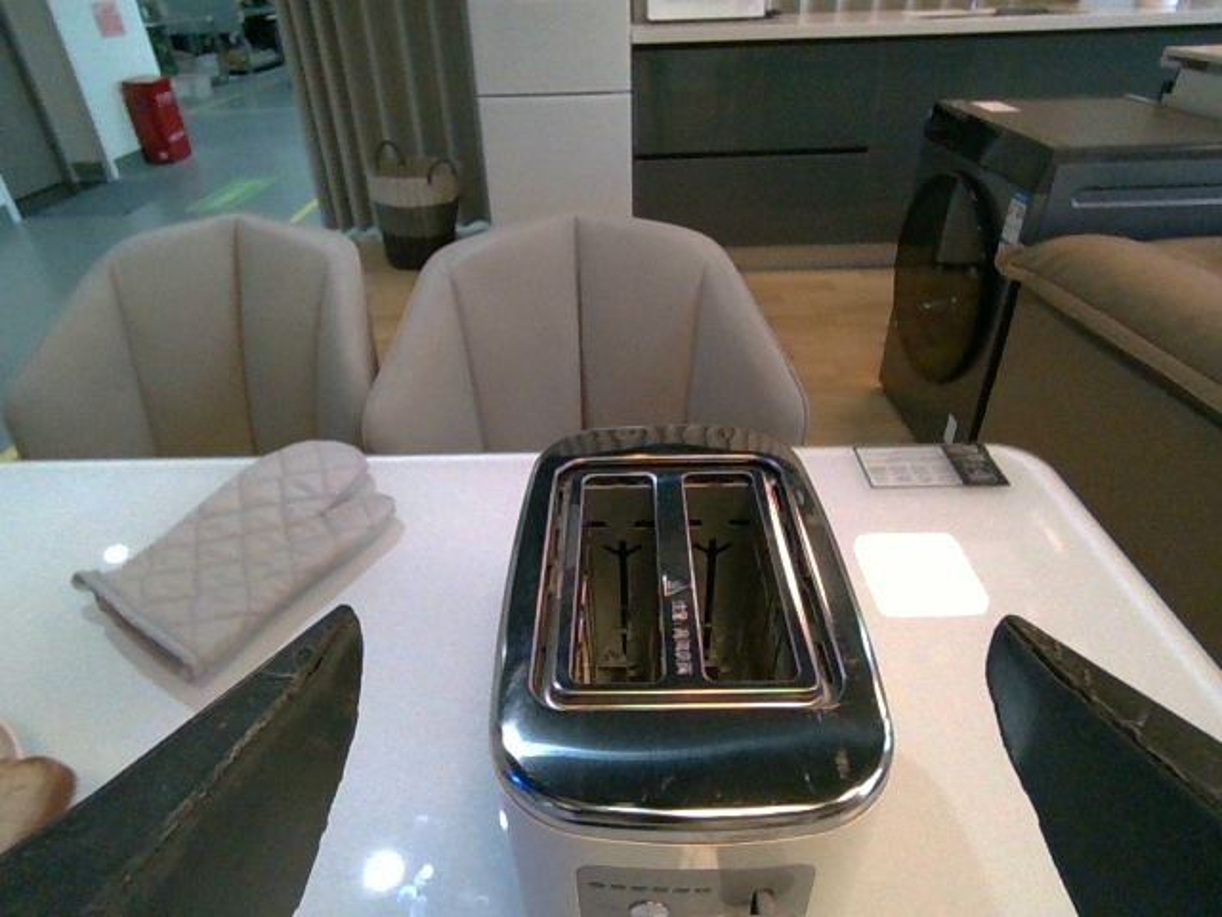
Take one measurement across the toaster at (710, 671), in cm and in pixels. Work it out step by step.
Physical size ~ 14.9 cm
Edges: (497, 671), (877, 671)
Size in the image = 877 - 497 = 380 px
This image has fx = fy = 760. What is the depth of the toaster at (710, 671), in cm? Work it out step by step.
Depth = focal length * physical size / size in the image = 760 * 14.9 / 380 = 29.8 cm
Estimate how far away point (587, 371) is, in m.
0.937
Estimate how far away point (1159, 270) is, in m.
1.305
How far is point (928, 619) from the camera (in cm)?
58.8
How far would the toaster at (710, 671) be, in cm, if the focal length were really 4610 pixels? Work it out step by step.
Depth = focal length * physical size / size in the image = 4610 * 14.9 / 380 = 180.8 cm
